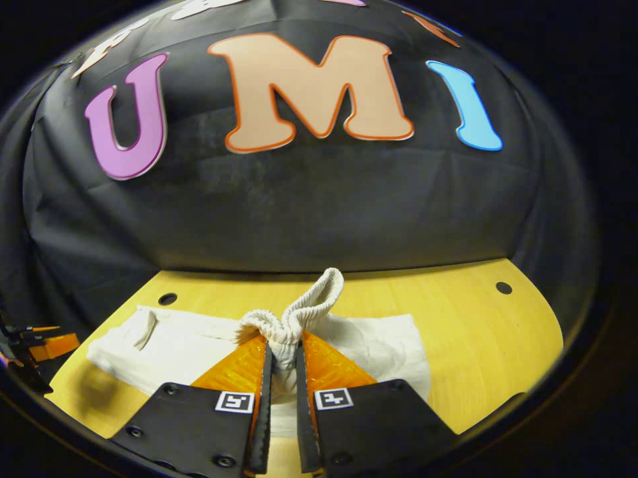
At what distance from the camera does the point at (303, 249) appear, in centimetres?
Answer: 49.7 centimetres
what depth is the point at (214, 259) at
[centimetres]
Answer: 49.8 centimetres
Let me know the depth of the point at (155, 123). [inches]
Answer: 11.0 inches
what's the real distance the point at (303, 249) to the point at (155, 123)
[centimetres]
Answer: 47.5 centimetres
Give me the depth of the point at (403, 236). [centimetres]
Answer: 48.3 centimetres
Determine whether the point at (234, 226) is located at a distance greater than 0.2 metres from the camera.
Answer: yes
